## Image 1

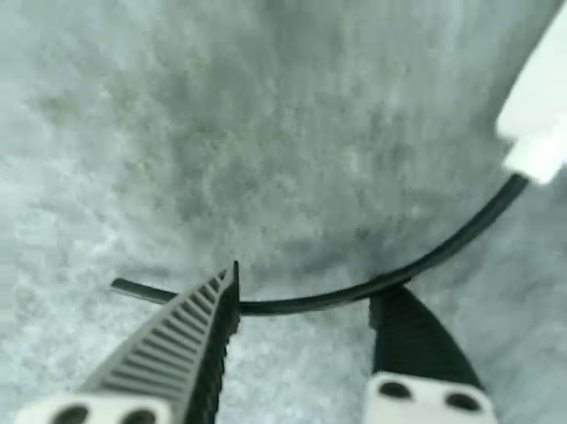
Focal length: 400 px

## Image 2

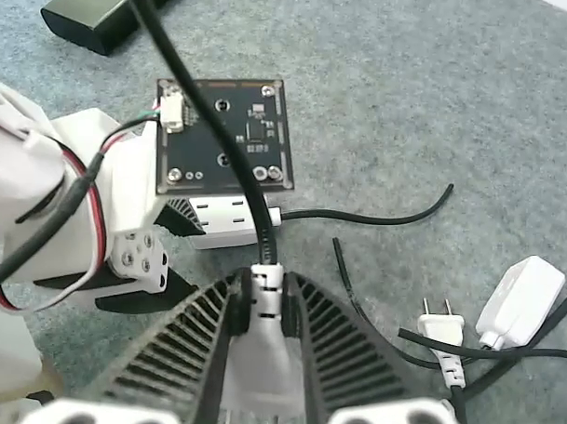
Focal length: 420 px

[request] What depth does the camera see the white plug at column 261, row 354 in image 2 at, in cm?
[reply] Roughly 12.5cm.
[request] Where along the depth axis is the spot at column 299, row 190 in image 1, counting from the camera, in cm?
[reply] 12.3cm from the camera.
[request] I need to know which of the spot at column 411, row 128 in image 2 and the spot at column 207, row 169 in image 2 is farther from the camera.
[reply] The spot at column 411, row 128 in image 2, I'd say.
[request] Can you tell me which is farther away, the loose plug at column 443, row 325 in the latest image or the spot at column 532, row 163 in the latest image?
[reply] The spot at column 532, row 163 in the latest image sits farther back.
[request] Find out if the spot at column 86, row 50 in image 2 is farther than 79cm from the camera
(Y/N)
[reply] N
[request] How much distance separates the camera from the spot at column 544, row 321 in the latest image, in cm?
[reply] Approximately 23.9cm.
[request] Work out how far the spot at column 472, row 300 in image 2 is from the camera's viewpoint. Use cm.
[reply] It's 24.8cm away.
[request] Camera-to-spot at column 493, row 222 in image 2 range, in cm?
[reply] About 27.4cm.
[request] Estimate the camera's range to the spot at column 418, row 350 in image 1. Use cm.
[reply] Close to 9.1cm.
